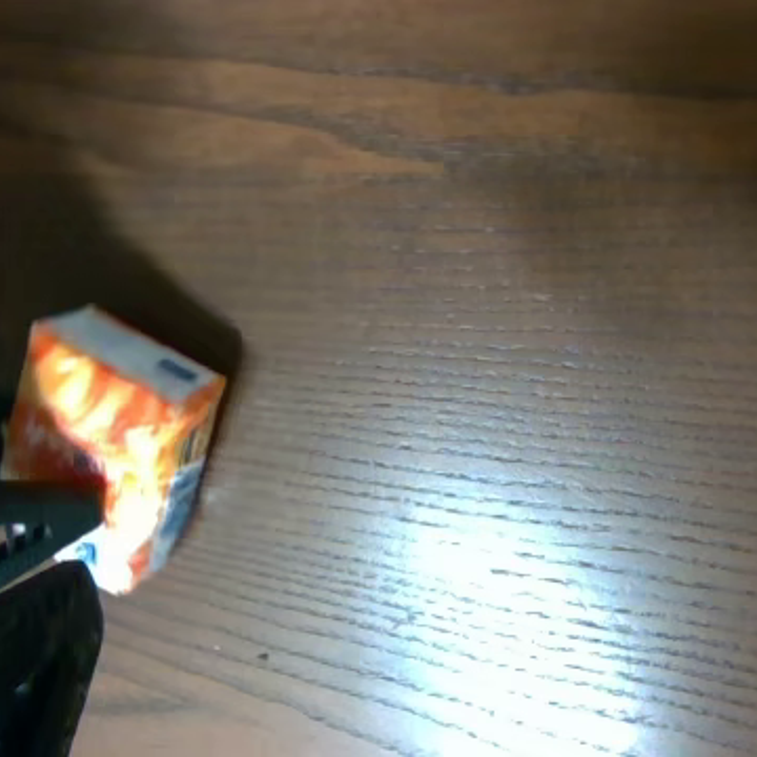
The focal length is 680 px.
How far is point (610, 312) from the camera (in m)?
0.17
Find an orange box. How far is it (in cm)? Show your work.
Position in the image: (118, 430)
Edge pixels: (12, 426), (203, 475)
Size in pixels = sqrt((203 - 12)**2 + (475 - 426)**2) = 197 px
Physical size ~ 5.7 cm
Depth = focal length * physical size / size in pixels = 680 * 5.7 / 197 = 19.7 cm
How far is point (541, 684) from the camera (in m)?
0.19
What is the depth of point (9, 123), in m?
0.23
